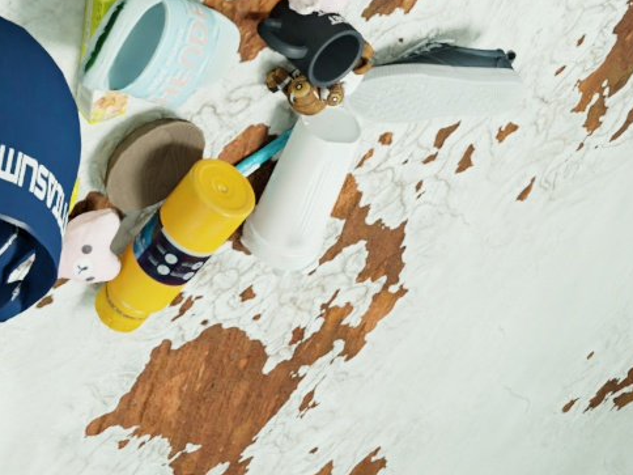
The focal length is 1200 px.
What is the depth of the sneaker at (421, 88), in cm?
143.0
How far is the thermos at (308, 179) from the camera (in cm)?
138.0
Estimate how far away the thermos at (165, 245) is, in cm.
128.2
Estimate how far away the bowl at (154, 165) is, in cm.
122.4
